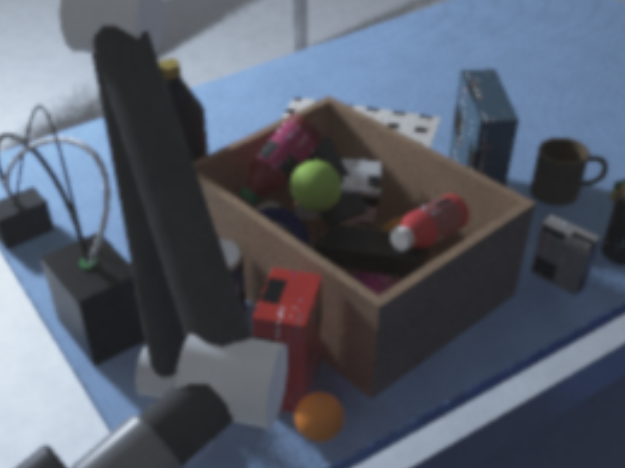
line length the bottle at column 430, row 223 to the box at column 368, row 252 - 0.1 meters
d(the spot at pixel column 155, row 370, the spot at pixel column 394, row 172) - 0.6 meters
distance from camera to the box at column 368, row 252 - 1.1 meters
